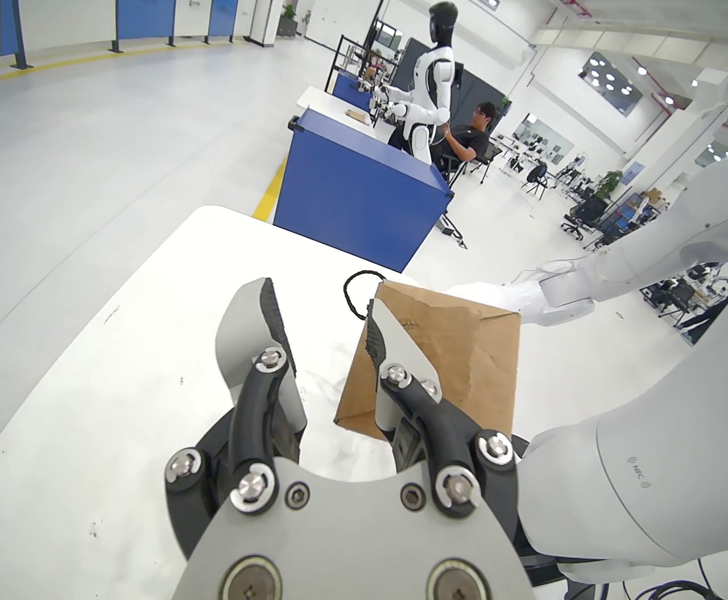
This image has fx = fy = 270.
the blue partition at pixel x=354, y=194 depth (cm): 103.1
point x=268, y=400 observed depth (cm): 8.1
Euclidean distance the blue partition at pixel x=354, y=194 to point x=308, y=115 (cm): 35.0
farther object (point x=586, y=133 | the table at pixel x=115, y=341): point x=586, y=133
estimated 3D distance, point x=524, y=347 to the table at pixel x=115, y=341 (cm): 239.4
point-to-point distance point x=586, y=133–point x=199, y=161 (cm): 823.6
